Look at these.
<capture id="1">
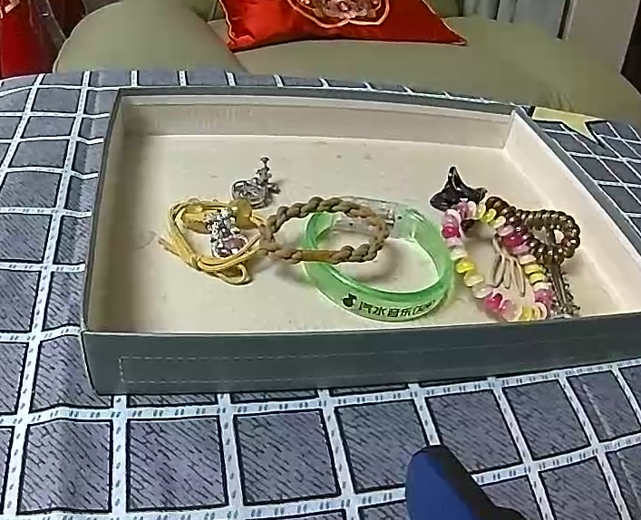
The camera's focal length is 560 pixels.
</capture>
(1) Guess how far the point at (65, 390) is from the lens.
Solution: Looks like 192 mm.
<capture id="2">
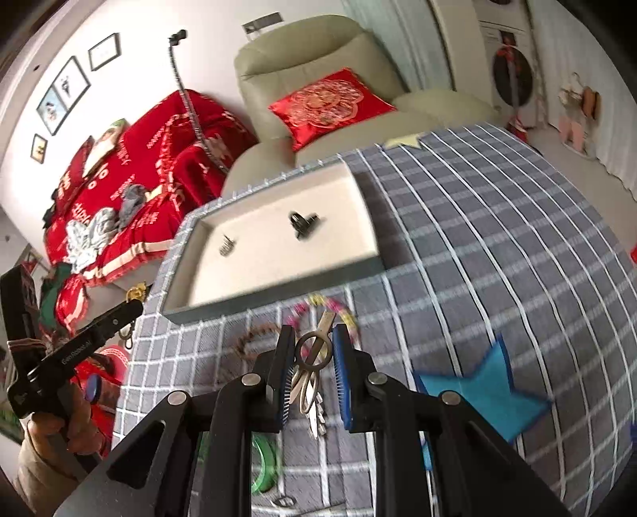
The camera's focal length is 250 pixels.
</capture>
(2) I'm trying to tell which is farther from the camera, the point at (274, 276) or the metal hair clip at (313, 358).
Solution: It's the point at (274, 276).
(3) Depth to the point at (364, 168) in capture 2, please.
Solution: The camera is 380 mm from the point at (364, 168) in capture 2.
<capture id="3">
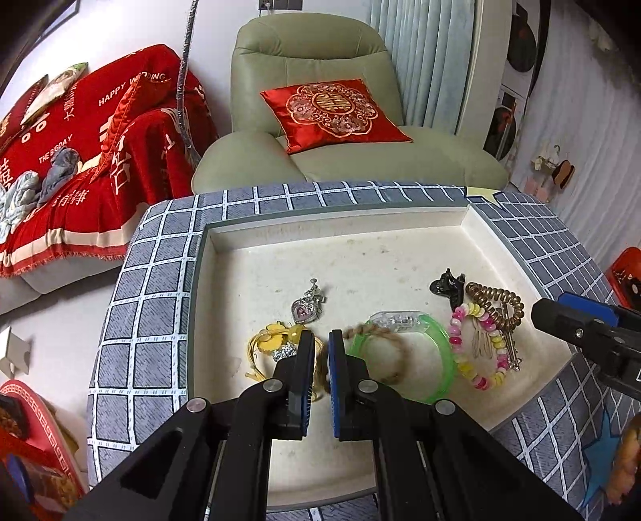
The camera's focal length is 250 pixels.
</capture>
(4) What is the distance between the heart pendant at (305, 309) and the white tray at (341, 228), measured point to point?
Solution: 96 mm
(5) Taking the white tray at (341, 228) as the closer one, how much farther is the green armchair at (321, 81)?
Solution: 555 mm farther.
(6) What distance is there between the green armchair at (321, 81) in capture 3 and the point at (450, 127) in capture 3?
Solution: That's roughly 622 mm.
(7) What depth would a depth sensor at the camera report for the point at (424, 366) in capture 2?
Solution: It's 173 mm away.
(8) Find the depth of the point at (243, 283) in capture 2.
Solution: Maybe 307 mm.
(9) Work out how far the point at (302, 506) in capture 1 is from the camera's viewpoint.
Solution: 178 mm or so.
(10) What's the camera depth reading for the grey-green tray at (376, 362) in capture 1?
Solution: 211 mm, roughly.
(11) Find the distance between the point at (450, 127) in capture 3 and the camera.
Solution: Looks like 901 mm.
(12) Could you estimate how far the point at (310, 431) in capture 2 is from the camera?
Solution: Somewhere near 172 mm.
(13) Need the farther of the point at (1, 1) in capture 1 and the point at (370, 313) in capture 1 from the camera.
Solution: My answer is the point at (1, 1) in capture 1.
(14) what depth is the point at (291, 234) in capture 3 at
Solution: That's 226 mm.
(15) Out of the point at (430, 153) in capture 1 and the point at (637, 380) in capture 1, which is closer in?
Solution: Closer: the point at (637, 380) in capture 1
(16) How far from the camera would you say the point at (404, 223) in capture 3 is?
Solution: It's 250 mm away.
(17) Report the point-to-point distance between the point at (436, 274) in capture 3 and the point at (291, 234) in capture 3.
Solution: That's roughly 141 mm.
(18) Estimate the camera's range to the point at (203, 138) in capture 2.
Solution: Roughly 761 mm from the viewpoint.
